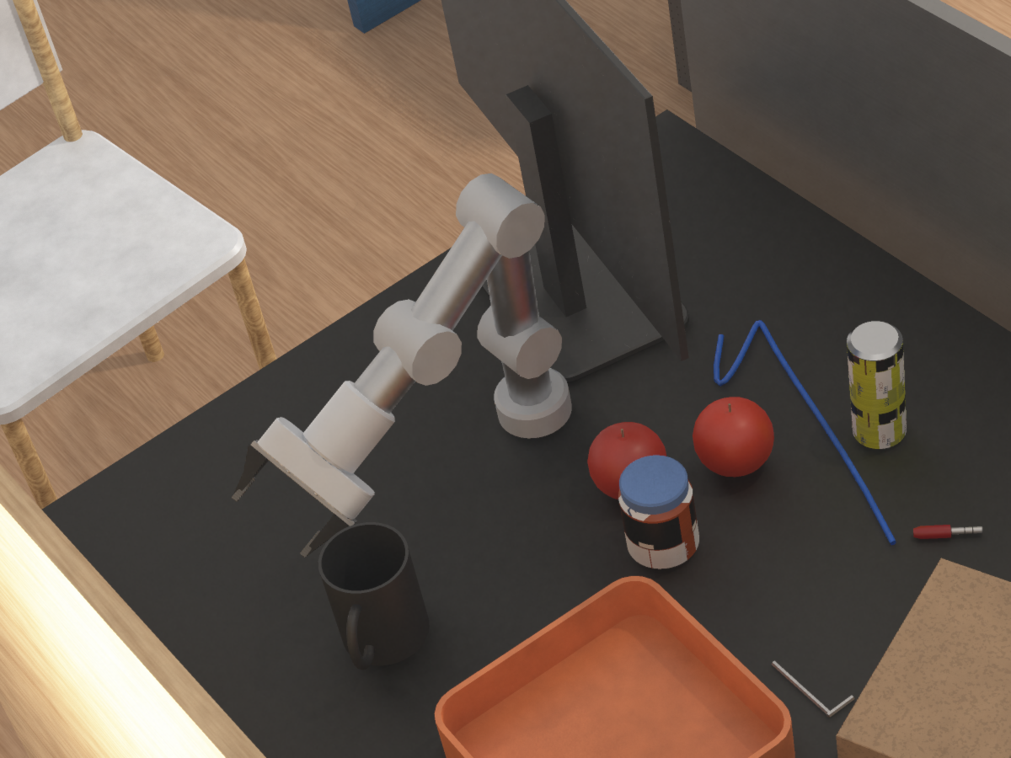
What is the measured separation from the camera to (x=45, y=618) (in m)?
1.831

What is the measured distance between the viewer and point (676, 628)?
82.92 inches

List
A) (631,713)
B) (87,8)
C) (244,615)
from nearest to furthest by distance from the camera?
(631,713), (244,615), (87,8)

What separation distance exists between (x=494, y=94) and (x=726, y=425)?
47.5 centimetres

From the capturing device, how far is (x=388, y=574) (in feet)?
7.168

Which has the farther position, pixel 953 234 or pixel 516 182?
pixel 516 182

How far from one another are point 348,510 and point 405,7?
7.172 feet

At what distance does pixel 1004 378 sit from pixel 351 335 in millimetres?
700

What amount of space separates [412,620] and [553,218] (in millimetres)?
462

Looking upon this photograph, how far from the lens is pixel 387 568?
217.8 centimetres

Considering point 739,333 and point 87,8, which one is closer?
point 739,333

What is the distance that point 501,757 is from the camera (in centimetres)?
205.5

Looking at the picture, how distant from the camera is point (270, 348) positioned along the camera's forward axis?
3.225 metres

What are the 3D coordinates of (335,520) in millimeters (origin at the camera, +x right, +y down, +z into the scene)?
(-162, 135, 2166)

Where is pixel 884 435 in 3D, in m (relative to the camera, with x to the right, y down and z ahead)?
(0.372, 0.055, 2.226)

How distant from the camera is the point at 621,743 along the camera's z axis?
2.046 meters

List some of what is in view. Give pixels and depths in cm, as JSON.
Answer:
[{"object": "jar", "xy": [658, 512], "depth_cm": 212.1}, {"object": "plug", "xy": [943, 531], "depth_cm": 214.8}]

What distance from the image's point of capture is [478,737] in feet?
6.807
